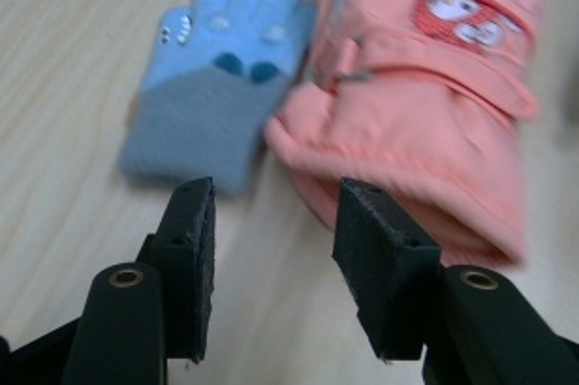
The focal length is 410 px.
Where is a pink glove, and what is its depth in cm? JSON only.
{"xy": [405, 115], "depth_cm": 12.9}
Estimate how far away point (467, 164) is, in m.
0.124
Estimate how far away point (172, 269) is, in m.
0.073
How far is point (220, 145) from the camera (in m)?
0.171
